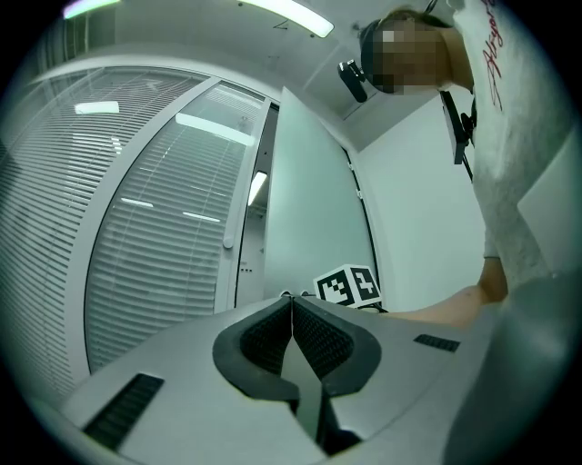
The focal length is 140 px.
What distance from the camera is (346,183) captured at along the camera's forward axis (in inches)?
37.79

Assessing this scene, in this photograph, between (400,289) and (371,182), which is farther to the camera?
(371,182)

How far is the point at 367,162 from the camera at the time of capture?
4.168ft

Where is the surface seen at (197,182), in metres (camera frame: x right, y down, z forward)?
(-0.319, -0.165, 0.406)

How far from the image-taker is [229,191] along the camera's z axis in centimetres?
45.9

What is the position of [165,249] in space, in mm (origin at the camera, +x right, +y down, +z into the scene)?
(-346, 54, 302)

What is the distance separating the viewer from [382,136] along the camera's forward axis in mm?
1130

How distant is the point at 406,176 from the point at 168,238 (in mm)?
1516

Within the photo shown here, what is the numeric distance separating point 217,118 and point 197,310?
2.707 feet

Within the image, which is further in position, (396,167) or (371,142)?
(371,142)

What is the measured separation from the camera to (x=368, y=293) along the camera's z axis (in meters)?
0.18

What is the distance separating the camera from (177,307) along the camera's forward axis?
27.2 cm

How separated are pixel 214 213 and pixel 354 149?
5.339 ft

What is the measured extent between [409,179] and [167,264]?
1525mm

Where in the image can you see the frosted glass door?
(314, 209)

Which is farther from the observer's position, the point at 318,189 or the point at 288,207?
the point at 318,189

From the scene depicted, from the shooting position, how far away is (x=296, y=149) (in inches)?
30.30

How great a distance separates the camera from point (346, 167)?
1.06 m
